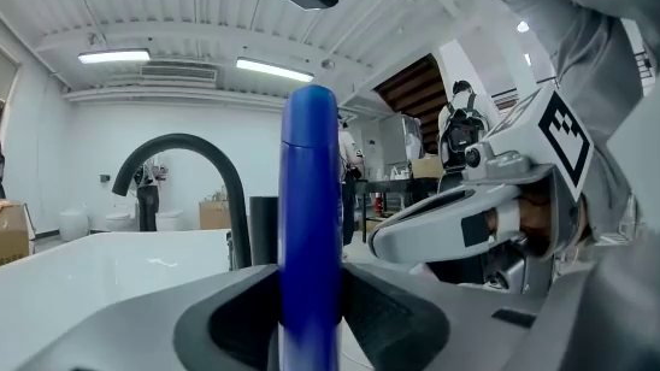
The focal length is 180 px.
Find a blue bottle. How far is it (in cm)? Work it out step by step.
Position in the image: (310, 178)
Endpoints: (280, 248), (341, 247)
Apparent size = √((341 − 280)² + (248 − 247)²) = 61 px
True size ≈ 2.8 cm
Distance from the camera = focal length × true size / apparent size = 180 × 2.8 / 61 = 8.3 cm
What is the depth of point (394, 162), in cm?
273.8
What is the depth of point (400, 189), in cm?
185.4
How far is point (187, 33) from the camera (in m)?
1.575
